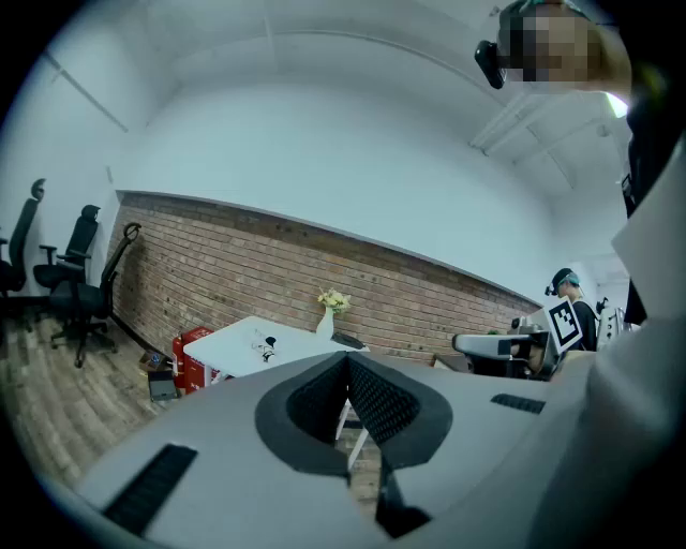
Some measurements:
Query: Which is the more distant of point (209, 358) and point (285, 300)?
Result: point (285, 300)
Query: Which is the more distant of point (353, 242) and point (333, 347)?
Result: point (353, 242)
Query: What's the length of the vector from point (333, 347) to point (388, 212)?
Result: around 876 millimetres
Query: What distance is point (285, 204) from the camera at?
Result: around 905 millimetres
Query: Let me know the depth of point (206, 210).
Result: around 976 millimetres
